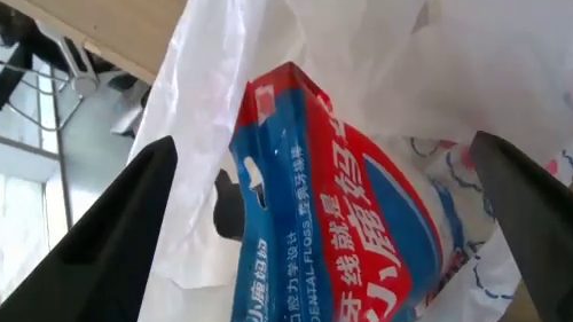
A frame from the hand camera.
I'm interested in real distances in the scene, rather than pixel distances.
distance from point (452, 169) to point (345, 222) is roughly 13.9 centimeters
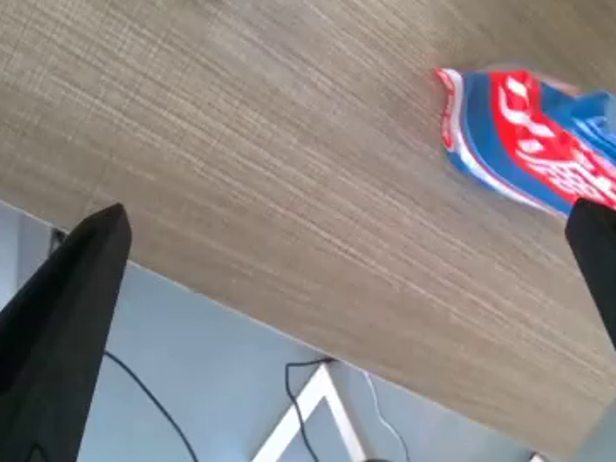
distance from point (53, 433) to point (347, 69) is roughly 25.8 centimeters
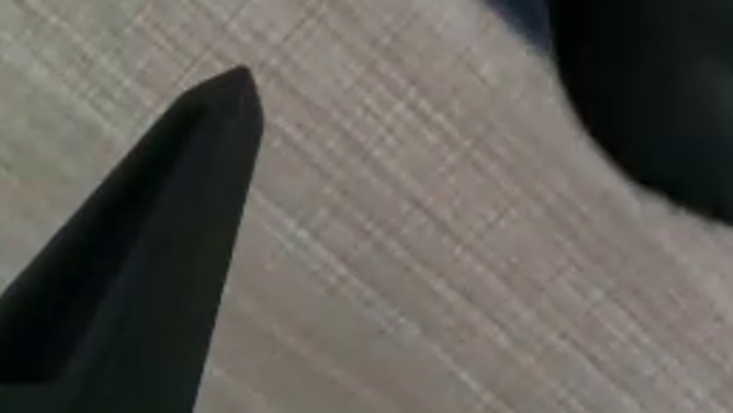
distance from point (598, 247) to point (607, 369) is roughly 3.2 centimeters
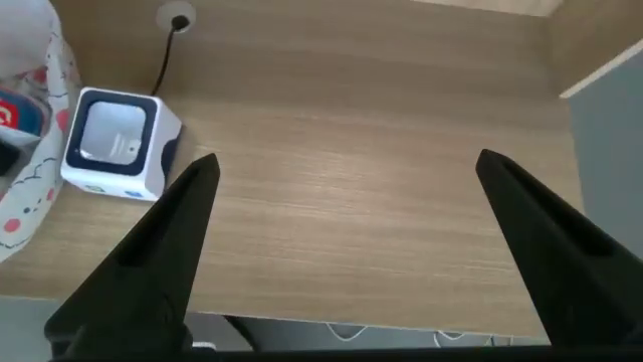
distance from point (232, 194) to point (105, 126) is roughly 15.9 centimeters
